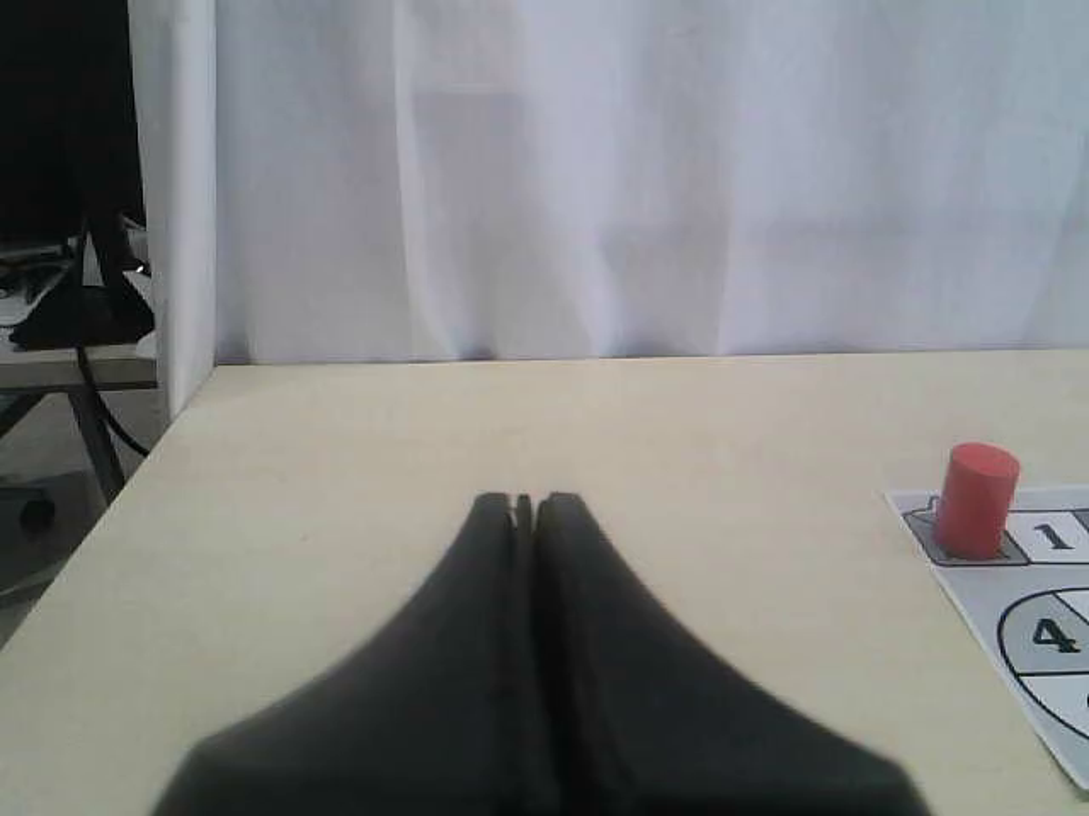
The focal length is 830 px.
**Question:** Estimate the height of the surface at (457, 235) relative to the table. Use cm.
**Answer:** 11.0 cm.

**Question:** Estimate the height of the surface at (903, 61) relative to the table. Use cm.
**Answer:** 22.9 cm.

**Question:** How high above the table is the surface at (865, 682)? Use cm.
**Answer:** 0.0 cm.

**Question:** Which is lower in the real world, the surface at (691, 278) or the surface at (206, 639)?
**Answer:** The surface at (206, 639).

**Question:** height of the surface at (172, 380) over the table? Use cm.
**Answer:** 1.8 cm.

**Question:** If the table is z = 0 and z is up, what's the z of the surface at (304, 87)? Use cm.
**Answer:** 22.2 cm.

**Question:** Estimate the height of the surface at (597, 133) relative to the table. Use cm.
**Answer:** 18.5 cm.

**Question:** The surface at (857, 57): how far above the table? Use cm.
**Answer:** 23.3 cm.

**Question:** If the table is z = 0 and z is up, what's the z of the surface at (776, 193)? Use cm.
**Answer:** 13.7 cm.

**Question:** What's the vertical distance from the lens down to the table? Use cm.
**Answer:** 29.7 cm.

